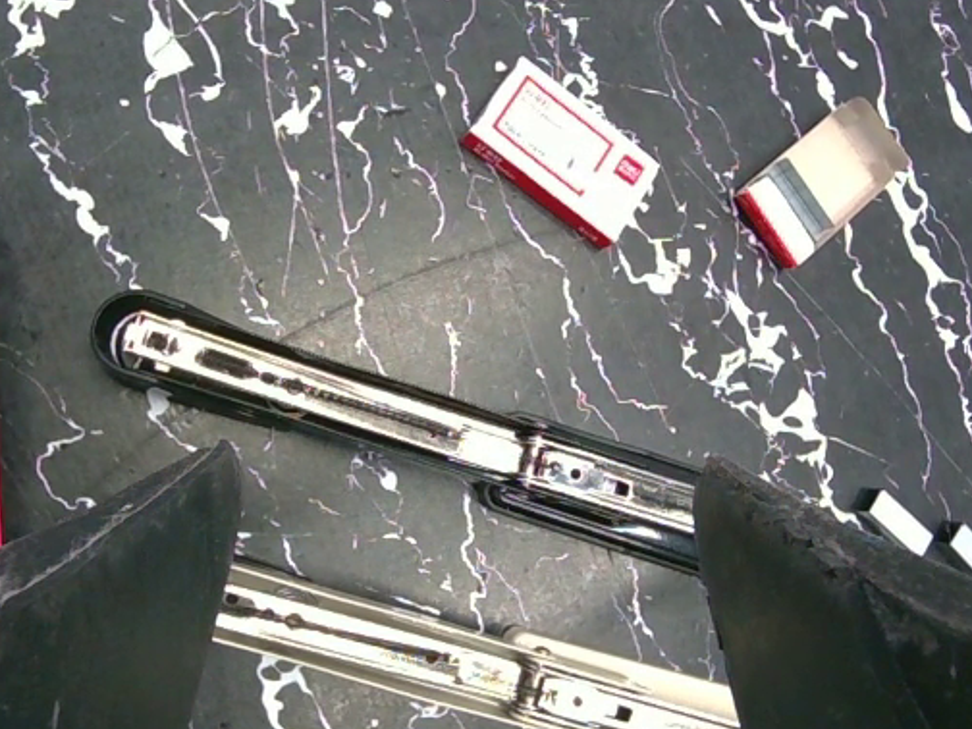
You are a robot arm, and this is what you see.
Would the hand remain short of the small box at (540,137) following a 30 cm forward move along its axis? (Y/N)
N
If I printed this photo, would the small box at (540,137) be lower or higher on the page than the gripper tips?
higher
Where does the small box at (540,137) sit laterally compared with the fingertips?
2.8 cm right
